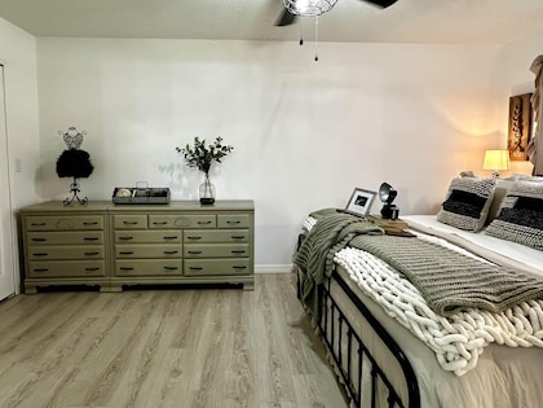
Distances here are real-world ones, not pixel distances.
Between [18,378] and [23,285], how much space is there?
4.91 ft

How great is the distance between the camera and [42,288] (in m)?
3.18

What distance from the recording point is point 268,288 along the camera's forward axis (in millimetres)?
3326

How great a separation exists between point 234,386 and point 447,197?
2316mm

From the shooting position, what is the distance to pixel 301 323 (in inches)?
104

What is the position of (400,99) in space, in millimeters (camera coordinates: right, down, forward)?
(1385, -1145, 3628)

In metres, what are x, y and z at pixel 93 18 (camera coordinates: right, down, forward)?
(-1.57, -1.63, 2.77)

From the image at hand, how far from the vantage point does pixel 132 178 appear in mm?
3502

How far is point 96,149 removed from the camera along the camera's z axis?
135 inches

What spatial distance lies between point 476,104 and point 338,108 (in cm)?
151

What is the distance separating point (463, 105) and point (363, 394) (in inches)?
129

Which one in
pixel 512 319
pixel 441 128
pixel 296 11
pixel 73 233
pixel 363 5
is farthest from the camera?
pixel 441 128

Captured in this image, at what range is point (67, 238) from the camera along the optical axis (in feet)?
10.1

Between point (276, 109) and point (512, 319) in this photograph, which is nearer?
point (512, 319)

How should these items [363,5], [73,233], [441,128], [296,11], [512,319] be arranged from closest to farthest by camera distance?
[512,319], [296,11], [363,5], [73,233], [441,128]

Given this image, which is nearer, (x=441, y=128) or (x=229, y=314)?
(x=229, y=314)

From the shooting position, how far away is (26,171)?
3.20 metres

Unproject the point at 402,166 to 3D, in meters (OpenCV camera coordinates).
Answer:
(1.43, -0.43, 3.73)

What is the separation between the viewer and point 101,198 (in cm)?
350

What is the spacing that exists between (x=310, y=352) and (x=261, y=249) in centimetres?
155

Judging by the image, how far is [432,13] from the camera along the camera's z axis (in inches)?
109

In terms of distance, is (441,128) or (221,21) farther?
(441,128)

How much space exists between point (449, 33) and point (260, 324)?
3192 mm
